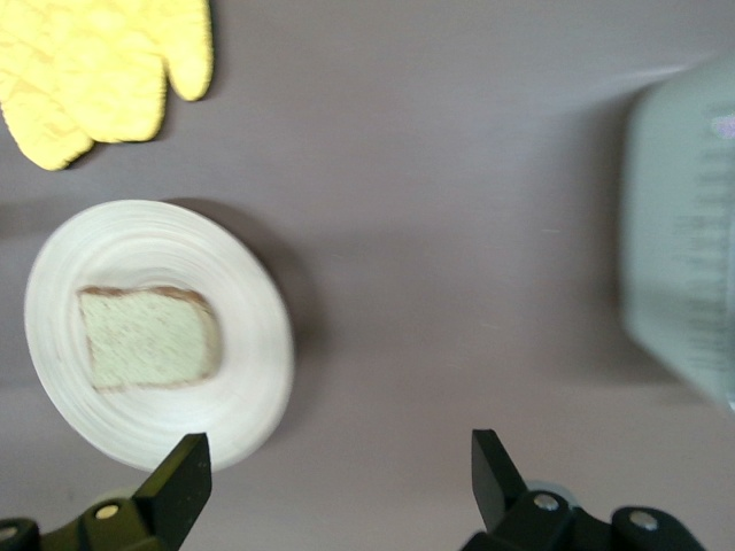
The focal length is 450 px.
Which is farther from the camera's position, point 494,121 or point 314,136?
point 314,136

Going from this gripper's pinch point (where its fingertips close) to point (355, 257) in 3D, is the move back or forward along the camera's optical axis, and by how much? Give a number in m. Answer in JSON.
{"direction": "forward", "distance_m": 0.287}

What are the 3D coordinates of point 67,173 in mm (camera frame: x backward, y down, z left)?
(-476, -112, 328)

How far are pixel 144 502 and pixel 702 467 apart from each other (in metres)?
0.526

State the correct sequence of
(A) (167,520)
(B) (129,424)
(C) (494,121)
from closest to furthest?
(A) (167,520)
(C) (494,121)
(B) (129,424)

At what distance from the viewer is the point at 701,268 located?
0.286 meters

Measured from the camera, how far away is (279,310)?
43.0 cm

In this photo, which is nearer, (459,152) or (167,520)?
(167,520)

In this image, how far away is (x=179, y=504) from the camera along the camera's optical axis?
12.5 centimetres

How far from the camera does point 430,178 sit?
42.4cm

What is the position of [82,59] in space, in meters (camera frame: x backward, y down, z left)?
(-0.426, -0.212, 0.279)

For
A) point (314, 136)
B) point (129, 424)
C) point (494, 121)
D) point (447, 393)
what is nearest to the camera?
point (494, 121)

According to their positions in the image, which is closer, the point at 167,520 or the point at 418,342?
the point at 167,520

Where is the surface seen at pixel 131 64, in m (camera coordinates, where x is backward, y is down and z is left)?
(-0.422, -0.204, 0.229)

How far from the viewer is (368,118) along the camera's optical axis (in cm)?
42.1

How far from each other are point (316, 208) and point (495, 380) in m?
0.252

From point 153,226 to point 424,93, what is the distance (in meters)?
0.289

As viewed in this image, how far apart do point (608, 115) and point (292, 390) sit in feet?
1.357

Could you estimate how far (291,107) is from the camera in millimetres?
429

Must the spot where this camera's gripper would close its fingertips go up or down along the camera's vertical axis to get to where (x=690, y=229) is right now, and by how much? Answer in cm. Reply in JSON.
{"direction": "up", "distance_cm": 9.2}

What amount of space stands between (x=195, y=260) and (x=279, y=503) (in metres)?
0.304

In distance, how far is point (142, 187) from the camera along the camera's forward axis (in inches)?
18.38

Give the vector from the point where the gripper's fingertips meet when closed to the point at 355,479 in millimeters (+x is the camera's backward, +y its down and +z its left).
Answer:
(-338, 169, 6)

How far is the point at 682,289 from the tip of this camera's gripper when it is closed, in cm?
28.0

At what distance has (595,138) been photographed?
0.395 meters

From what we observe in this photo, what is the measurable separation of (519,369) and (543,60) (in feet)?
0.952

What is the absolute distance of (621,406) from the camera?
1.442 feet
